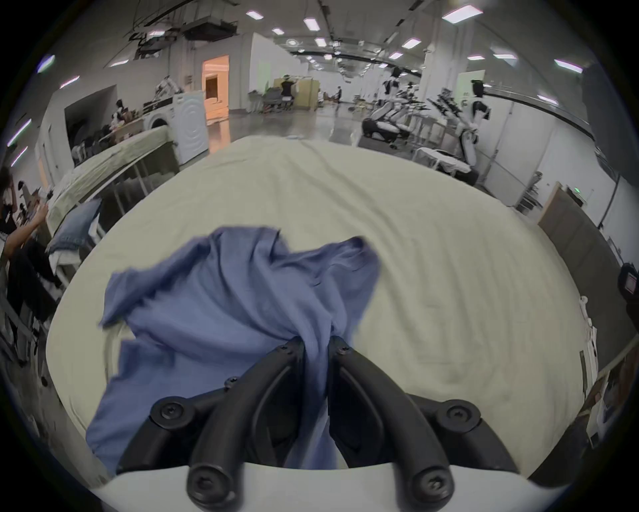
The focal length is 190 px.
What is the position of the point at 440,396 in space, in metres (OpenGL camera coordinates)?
(0.141, -0.162, -0.150)

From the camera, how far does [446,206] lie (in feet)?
1.542

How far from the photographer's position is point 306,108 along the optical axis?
5.977 m

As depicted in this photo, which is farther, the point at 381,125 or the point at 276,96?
the point at 276,96

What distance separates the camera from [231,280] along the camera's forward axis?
0.573 ft

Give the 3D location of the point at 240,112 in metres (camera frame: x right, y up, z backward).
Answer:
(-2.785, 5.077, -4.995)

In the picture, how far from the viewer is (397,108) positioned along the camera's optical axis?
3.486 meters

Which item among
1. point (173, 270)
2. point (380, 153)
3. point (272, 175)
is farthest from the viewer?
point (380, 153)

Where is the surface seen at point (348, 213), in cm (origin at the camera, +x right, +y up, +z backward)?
(5.6, 8.5, -36.4)

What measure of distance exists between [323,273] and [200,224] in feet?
0.841

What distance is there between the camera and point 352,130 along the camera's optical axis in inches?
143.86

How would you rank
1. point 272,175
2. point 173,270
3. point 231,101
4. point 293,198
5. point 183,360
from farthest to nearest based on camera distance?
point 231,101 > point 272,175 > point 293,198 > point 173,270 > point 183,360

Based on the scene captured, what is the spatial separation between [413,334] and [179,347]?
257 mm

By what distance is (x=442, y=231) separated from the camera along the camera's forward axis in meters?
0.371

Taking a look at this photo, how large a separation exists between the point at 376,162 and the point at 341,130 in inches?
150.86

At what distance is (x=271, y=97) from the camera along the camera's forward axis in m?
4.762

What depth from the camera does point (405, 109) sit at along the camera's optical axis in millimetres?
3362

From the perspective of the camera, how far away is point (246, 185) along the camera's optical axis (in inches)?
16.20

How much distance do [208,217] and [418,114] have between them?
14.841 ft

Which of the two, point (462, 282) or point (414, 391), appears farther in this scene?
point (462, 282)

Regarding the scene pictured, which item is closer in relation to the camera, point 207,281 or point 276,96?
point 207,281

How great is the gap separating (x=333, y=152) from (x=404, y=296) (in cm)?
61.0

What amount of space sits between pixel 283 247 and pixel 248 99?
7.324 meters
